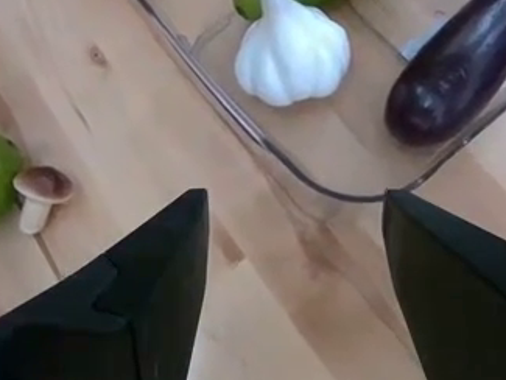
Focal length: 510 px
Q: As seen from the camera, a string stretched from the eggplant at pixel x=452, y=78 to the gripper would run in which direction, right or left?
A: Left.
Q: Shove the garlic at pixel x=291, y=58 away from the small mushroom at pixel x=42, y=186: does it go right or left in this picture?
A: Right.
Q: Taking x as the pixel column, increasing rightward, which object would argmin over x return: the eggplant at pixel x=452, y=78 or the garlic at pixel x=291, y=58?
A: The garlic.
